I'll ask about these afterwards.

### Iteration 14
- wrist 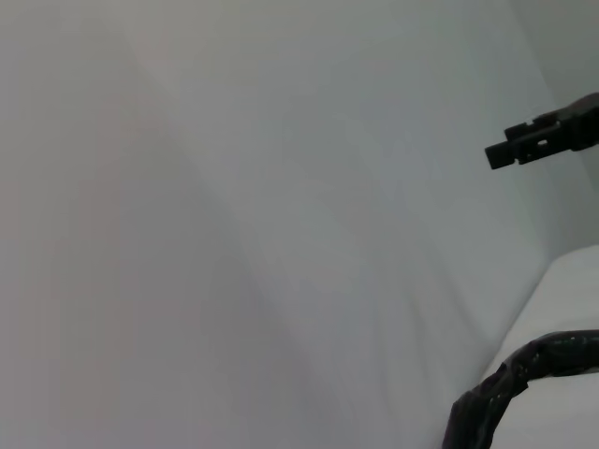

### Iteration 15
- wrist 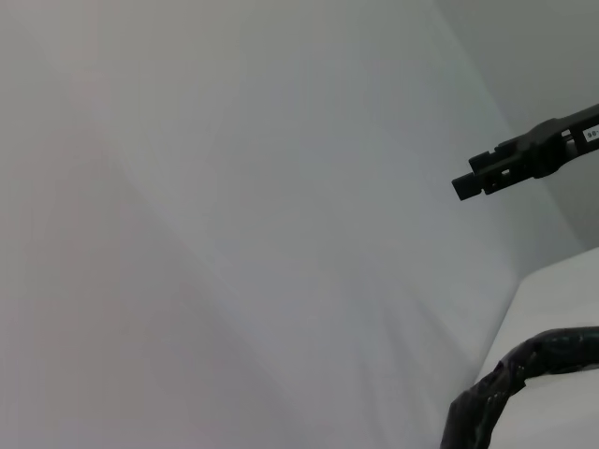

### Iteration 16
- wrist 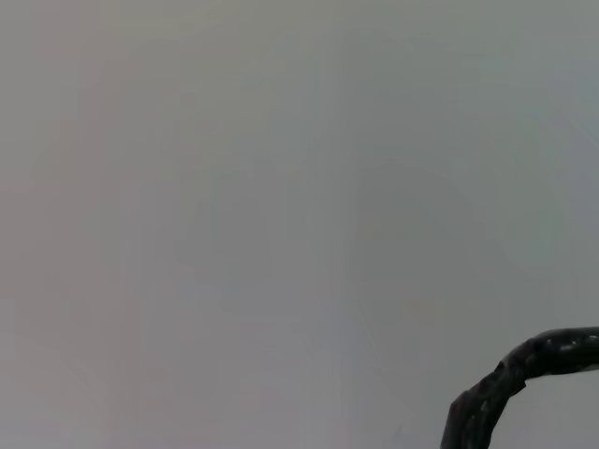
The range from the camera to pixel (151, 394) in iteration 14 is thirty-five centimetres.
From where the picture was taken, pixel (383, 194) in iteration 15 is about sixty-three centimetres away.
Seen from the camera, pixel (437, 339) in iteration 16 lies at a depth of forty-three centimetres.
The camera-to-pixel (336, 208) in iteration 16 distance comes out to forty-three centimetres.
